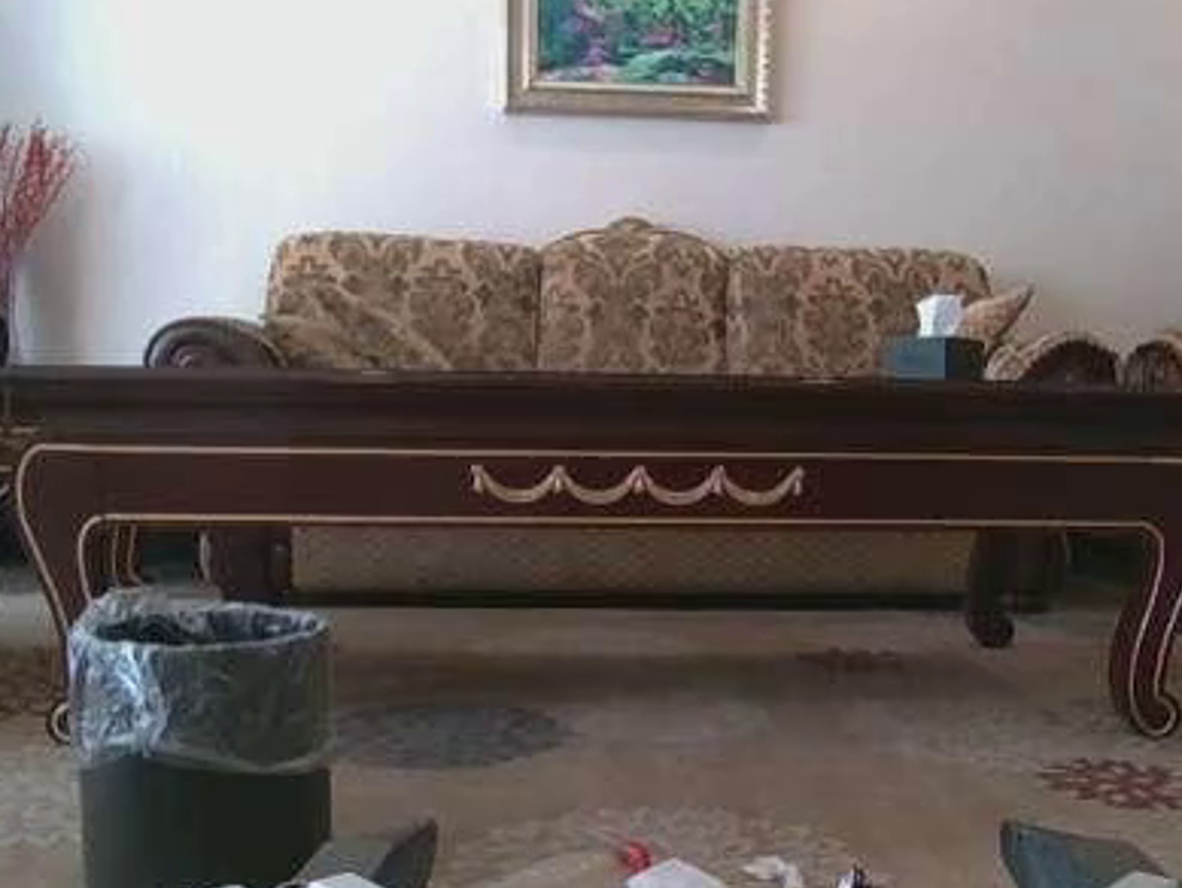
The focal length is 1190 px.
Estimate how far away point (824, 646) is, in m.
2.392
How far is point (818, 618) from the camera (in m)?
2.735
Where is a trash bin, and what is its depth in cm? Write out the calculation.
Location: (202, 731)
Opposite edges: (80, 769), (329, 769)
Size in pixels = 329 - 80 = 249 px
True size: about 20.3 cm
Distance from the camera = focal length * true size / size in pixels = 1190 * 20.3 / 249 = 97.0 cm
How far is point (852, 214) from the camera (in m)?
3.649
